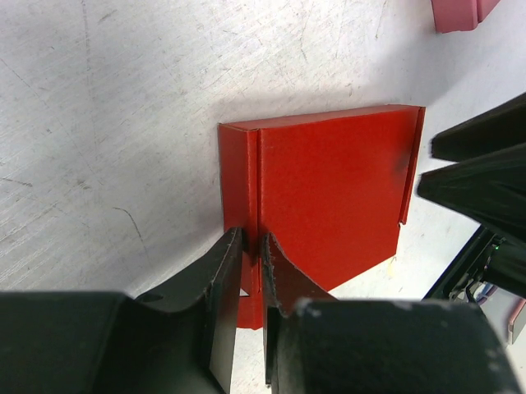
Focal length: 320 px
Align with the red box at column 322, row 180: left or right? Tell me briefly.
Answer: It's right for the red box at column 322, row 180.
